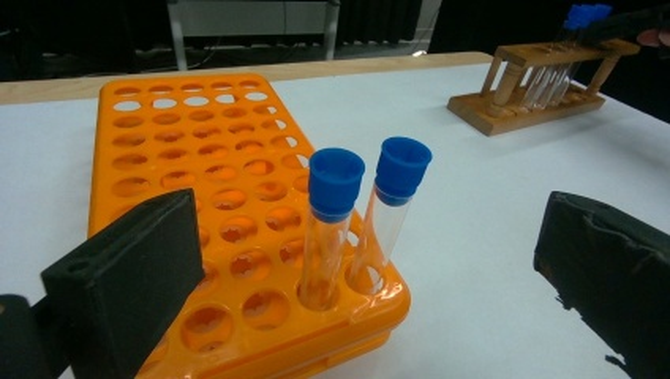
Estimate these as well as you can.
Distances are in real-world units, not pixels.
point column 481, row 111 / point column 441, row 150 distance ... 3.6 in
depth to point column 397, row 153 ... 4.5 in
point column 517, row 168 to point column 525, row 248 straight line ... 4.4 in
point column 481, row 111 distance from lens ... 15.2 in
closer to camera (point column 525, row 248 vs point column 441, row 150) ... point column 525, row 248
camera range to point column 568, row 348 ... 7.6 in
point column 517, row 168 to point column 466, row 299 depth separation ... 4.8 in
Euclidean distance point column 466, row 299 to point column 568, row 348 ... 2.3 in
